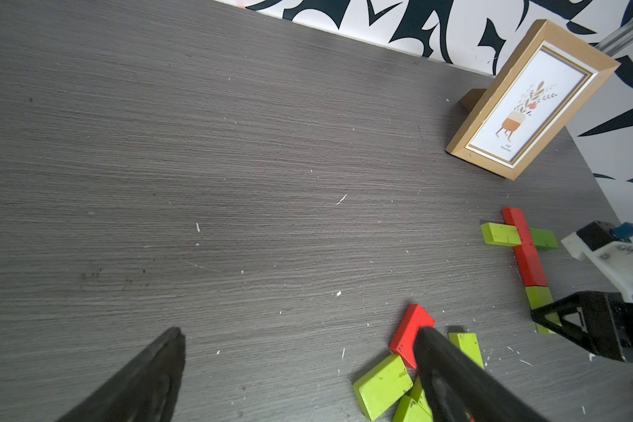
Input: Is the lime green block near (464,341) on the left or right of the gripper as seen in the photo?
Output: Right
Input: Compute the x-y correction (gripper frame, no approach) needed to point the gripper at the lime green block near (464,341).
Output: Right 20.5 cm, down 17.9 cm
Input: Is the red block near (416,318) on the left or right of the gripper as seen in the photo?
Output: Right
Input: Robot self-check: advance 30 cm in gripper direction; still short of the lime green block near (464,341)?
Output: No
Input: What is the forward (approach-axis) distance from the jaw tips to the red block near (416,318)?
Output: 13.5 cm
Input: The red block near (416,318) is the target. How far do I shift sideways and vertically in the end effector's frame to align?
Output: Right 14.3 cm, down 15.1 cm
